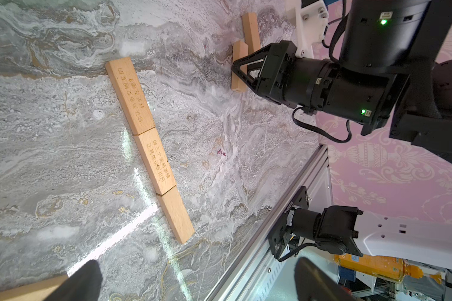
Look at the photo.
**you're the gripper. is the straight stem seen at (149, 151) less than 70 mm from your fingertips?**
Nope

